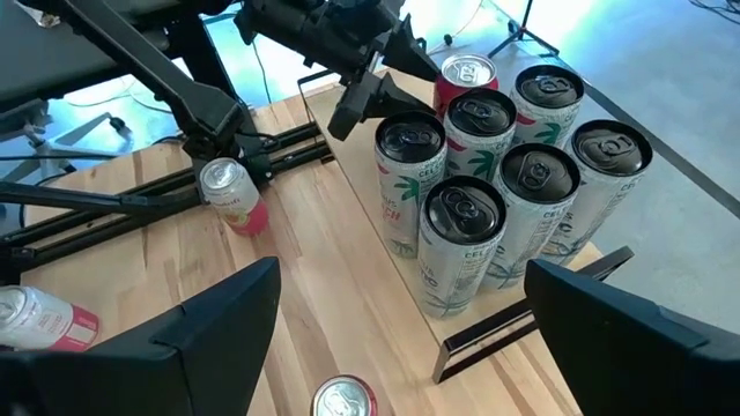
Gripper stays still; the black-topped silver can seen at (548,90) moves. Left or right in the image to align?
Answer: Left.
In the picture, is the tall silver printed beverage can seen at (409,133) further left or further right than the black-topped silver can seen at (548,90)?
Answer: Left.
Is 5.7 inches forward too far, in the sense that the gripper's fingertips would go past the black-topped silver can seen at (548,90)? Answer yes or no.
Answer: No.
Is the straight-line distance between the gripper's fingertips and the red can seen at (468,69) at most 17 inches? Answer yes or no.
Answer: Yes.
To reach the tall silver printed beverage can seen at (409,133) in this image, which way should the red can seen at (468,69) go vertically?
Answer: Down.
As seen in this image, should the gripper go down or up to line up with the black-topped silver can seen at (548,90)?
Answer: Up.
